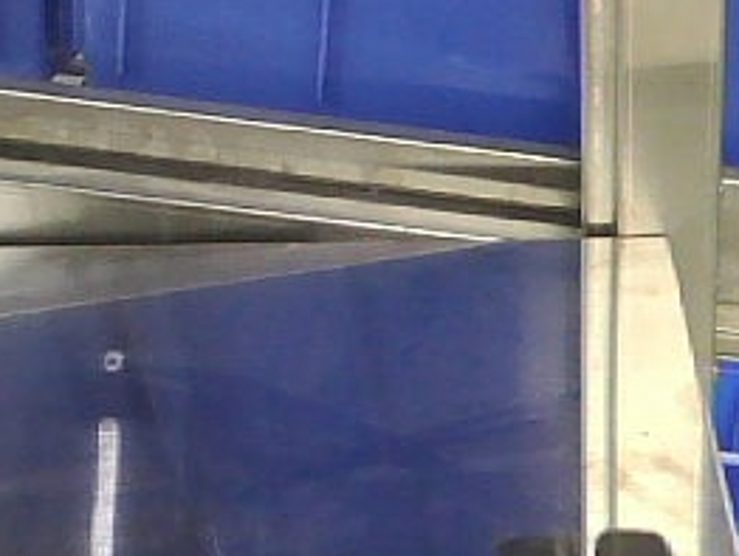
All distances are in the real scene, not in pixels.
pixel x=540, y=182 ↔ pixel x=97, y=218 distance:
20.8 cm
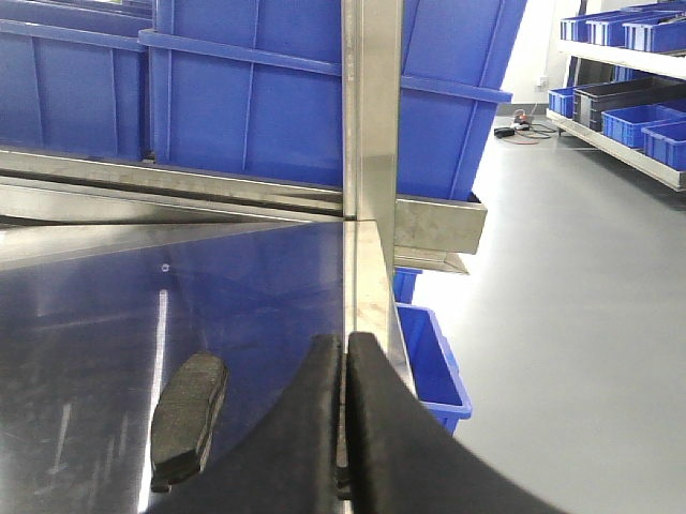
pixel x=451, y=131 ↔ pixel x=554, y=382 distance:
115.4 cm
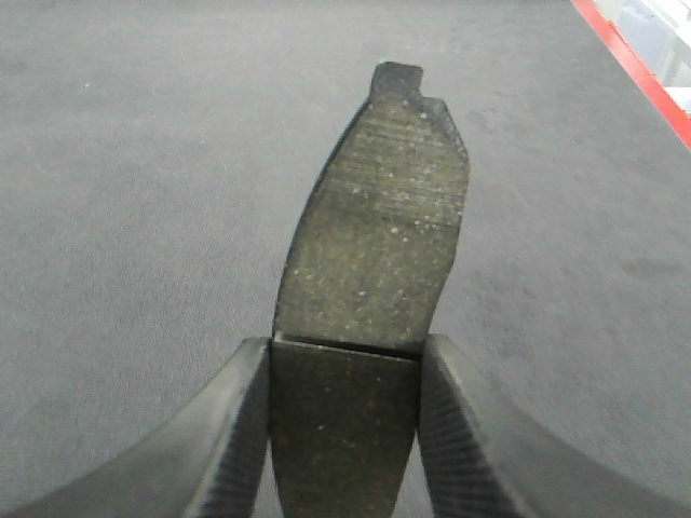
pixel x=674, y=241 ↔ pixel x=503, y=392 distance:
20.7 cm
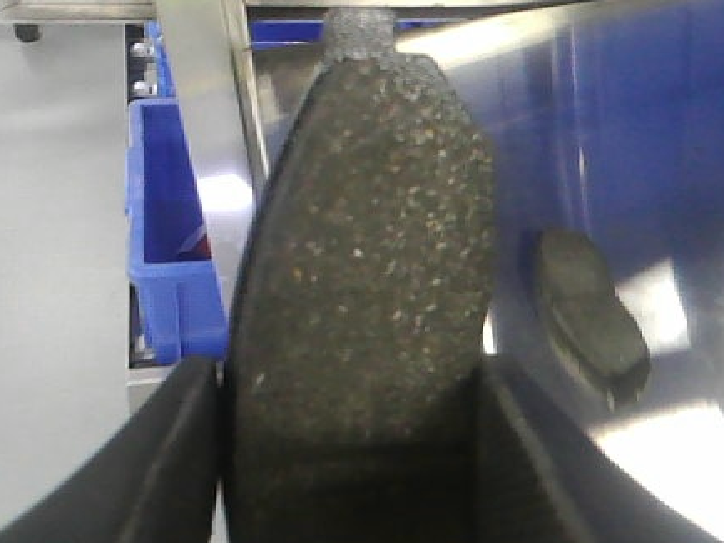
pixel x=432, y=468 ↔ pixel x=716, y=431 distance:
27.9 cm
